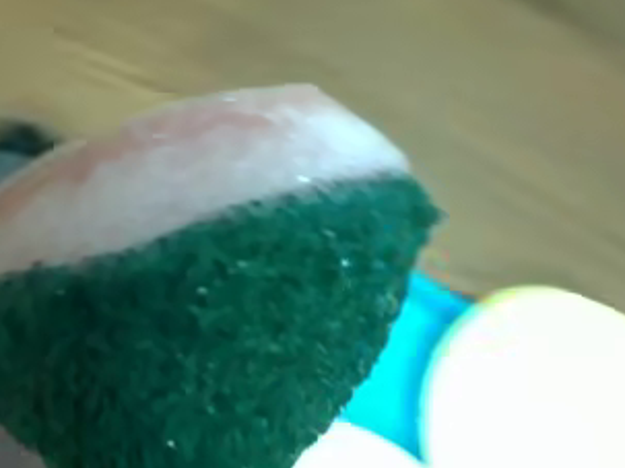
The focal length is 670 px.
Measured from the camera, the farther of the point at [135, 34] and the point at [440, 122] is the point at [440, 122].
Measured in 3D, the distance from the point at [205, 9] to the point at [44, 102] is 5.5 inches.
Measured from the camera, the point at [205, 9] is 18.8 inches away.
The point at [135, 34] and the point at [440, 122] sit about 9.4 inches from each other.
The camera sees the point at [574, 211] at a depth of 22.0 inches.
